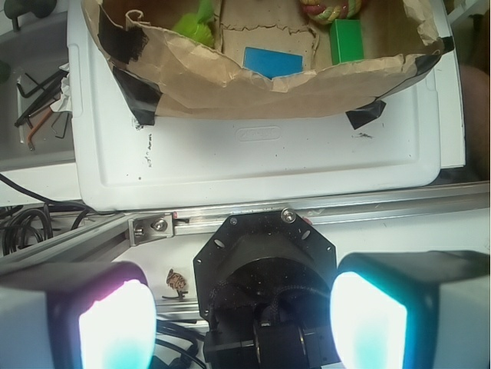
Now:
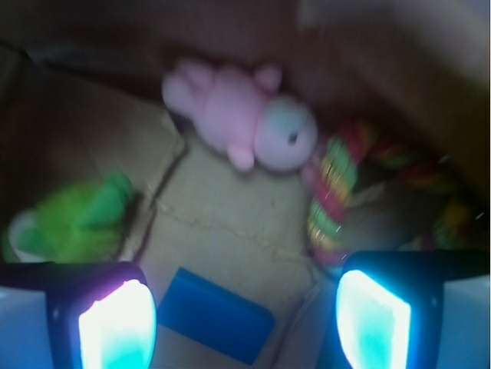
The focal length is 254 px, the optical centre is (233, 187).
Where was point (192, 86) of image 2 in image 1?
out of view
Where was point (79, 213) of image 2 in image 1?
[195, 17]
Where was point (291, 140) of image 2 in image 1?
out of view
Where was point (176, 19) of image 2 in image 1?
out of view
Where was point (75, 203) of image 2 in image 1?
[191, 16]
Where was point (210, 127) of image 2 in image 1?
out of view
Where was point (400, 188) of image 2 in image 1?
out of view
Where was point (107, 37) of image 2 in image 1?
out of view
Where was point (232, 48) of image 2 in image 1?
out of view
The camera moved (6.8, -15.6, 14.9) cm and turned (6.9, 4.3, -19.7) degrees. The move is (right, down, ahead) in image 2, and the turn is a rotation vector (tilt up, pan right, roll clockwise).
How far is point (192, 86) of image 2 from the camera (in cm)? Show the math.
Match in image 1: out of view, so can't triangulate
Depth by eye: about 11.7 cm
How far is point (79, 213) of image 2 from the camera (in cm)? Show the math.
Match in image 1: (195, 17)
Lens distortion: too large to triangulate
Depth by eye: about 11.2 cm
